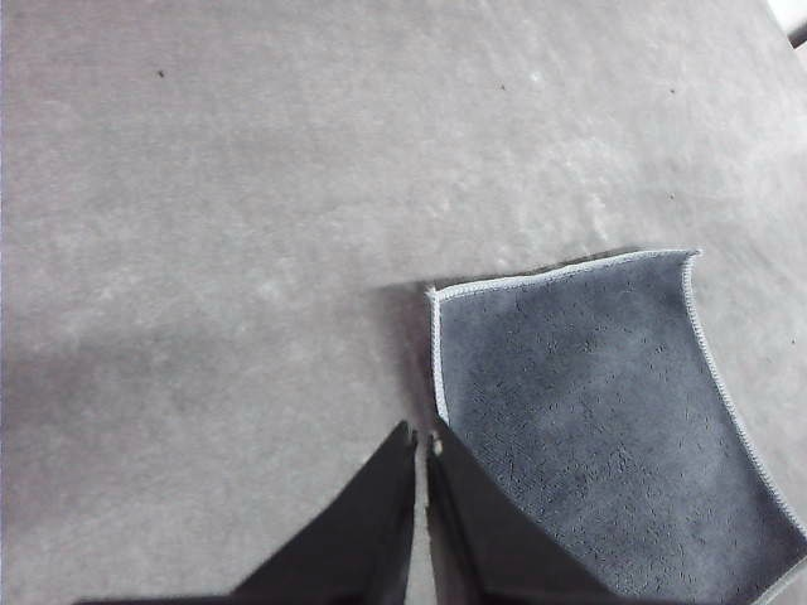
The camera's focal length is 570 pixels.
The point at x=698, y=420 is 0 cm above the table.
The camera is 24 cm above the table.
